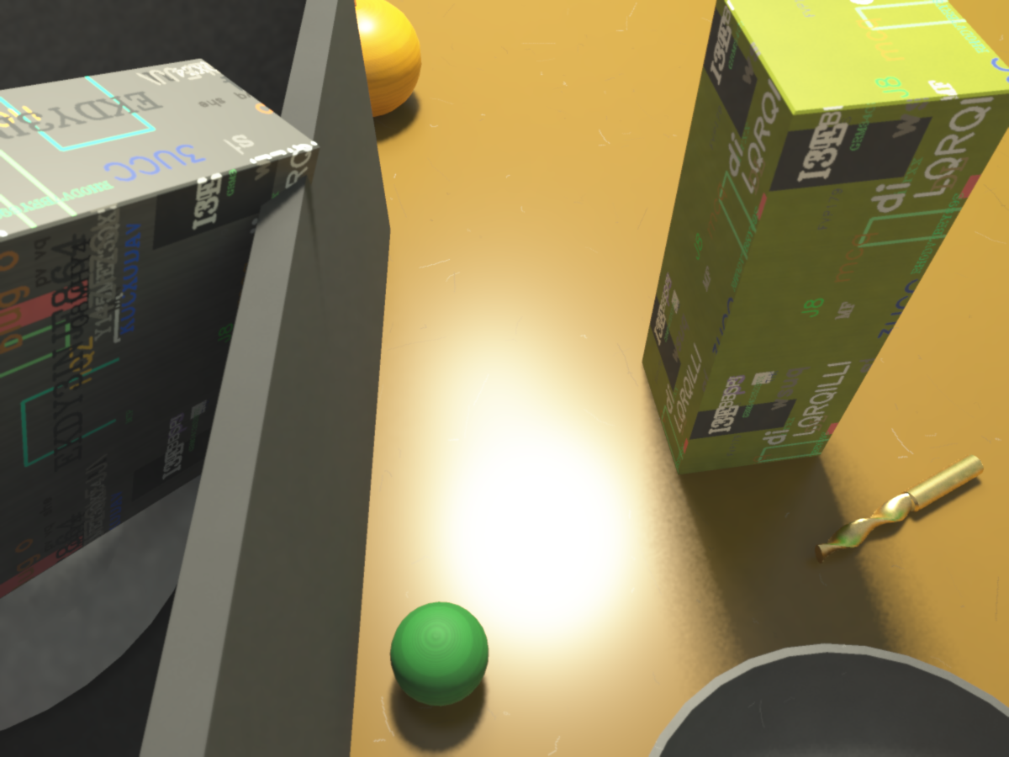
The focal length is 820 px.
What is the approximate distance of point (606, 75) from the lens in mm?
606

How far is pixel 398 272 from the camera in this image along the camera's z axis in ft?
1.59

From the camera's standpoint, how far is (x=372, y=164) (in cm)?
43.7

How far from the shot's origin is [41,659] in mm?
336

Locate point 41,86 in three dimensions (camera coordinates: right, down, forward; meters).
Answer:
(-0.137, -0.087, 0.242)

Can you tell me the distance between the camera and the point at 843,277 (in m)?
0.30

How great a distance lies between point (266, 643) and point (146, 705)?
16.0 centimetres

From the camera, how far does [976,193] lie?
52.4 centimetres

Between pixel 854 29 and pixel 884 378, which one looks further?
pixel 884 378

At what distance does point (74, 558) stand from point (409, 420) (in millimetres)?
166

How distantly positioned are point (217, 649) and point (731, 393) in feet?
0.78

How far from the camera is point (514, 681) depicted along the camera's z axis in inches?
13.46

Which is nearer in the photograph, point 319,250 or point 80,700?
point 319,250

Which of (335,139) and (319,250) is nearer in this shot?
(319,250)

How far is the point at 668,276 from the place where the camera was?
0.38 m

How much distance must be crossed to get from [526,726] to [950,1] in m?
0.66

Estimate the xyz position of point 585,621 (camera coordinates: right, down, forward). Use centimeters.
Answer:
(3.6, 10.6, 35.7)

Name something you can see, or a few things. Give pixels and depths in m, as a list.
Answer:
- ball (439, 653): 0.310 m
